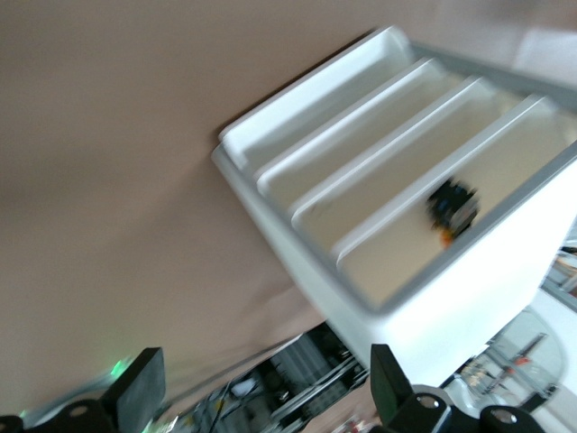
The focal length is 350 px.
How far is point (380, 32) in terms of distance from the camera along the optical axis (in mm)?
428

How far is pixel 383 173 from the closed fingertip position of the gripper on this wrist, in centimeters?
23.4

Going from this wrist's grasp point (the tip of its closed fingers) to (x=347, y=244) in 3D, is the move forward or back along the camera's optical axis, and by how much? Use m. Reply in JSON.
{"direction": "forward", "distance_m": 0.119}

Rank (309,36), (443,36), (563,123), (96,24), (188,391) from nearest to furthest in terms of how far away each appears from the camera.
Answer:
(96,24) < (563,123) < (309,36) < (443,36) < (188,391)

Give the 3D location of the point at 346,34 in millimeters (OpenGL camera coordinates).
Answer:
(68, 228, -426)

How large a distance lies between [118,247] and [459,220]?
14.94 inches

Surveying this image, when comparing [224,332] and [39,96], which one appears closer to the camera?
[39,96]

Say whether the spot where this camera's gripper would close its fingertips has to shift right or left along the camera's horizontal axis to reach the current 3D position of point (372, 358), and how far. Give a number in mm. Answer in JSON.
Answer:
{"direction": "right", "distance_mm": 43}

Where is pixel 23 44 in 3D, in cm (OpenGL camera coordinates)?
(-20.9, 13.8, -27.2)

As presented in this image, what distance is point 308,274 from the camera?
1.095ft

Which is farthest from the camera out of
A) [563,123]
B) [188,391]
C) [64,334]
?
[188,391]

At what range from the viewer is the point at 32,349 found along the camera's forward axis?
43.3 centimetres

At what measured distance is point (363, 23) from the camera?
1.412 feet

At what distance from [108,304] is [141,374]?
386mm

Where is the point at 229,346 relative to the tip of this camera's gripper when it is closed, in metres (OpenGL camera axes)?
(-0.111, -0.185, -0.516)

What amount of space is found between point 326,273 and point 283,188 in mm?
131

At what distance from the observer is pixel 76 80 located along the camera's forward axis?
11.92 inches

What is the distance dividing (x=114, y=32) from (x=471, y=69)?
0.356 metres

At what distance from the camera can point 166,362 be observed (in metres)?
0.598

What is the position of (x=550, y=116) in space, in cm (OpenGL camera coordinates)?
(24.5, 9.8, -32.7)

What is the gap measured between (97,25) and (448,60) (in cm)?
35.7

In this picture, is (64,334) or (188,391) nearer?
(64,334)

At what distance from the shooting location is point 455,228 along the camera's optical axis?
12.91 inches

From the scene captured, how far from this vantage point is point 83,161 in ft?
1.128

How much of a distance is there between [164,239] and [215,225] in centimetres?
7.1

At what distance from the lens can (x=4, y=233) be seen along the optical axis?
1.117 ft

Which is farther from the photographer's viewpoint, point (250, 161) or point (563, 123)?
point (250, 161)
